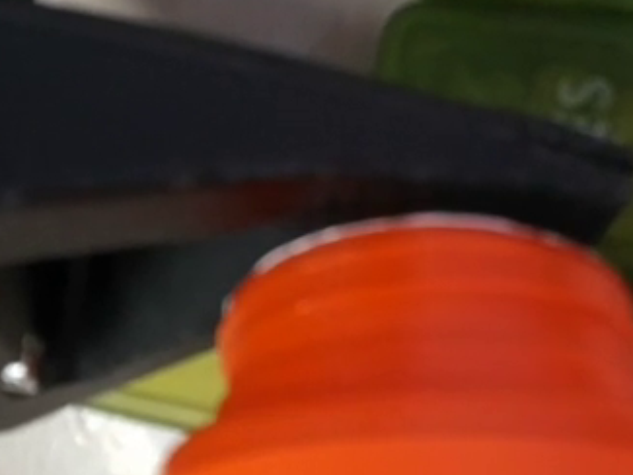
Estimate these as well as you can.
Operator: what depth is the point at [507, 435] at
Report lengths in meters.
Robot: 0.067 meters.
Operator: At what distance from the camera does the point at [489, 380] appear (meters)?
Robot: 0.072 meters.
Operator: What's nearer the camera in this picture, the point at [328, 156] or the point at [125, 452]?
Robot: The point at [328, 156].
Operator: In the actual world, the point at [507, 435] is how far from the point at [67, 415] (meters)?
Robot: 0.114 meters.
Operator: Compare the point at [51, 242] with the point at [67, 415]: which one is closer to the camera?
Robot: The point at [51, 242].
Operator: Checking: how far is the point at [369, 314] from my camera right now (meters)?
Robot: 0.078 meters.
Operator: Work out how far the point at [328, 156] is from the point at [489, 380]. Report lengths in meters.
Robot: 0.022 meters.
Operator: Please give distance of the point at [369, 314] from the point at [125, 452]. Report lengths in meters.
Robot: 0.093 meters.
